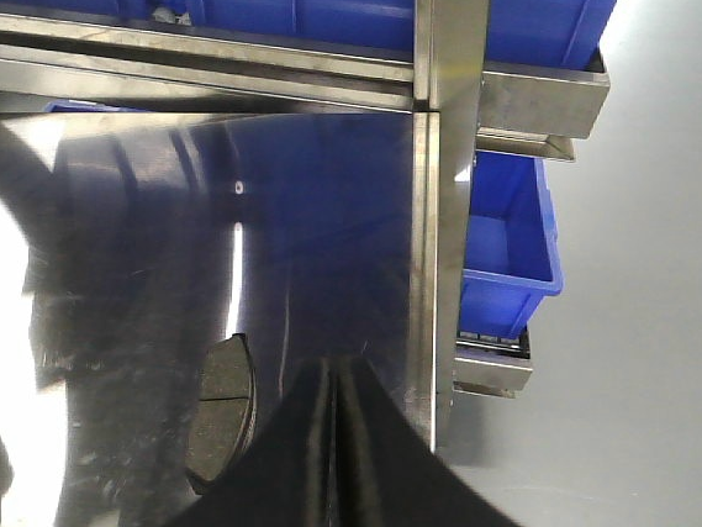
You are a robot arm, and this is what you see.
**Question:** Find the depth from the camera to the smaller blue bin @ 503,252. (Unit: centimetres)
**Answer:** 134.7 centimetres

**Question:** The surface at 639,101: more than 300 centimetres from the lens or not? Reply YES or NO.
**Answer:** NO

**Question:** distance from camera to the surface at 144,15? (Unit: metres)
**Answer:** 0.681 metres

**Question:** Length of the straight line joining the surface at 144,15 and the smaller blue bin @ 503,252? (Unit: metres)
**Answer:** 0.911 metres

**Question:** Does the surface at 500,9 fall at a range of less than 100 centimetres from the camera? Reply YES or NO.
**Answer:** YES

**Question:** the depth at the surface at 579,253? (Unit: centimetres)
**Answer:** 155.3 centimetres

